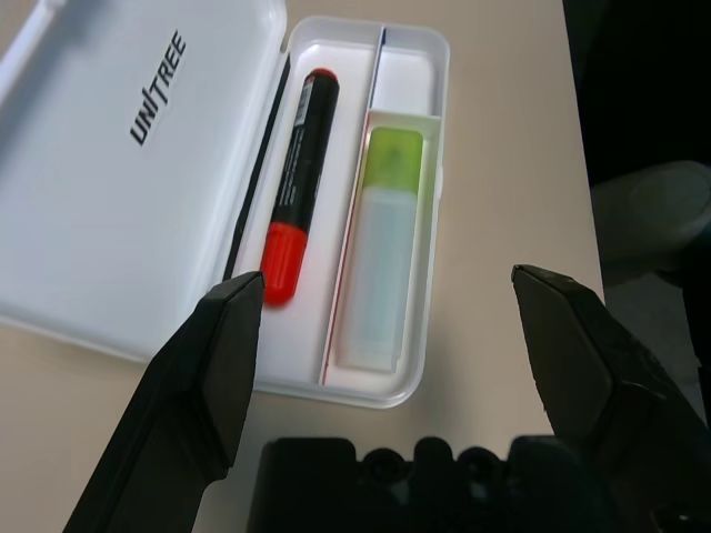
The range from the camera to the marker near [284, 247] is 18 centimetres.
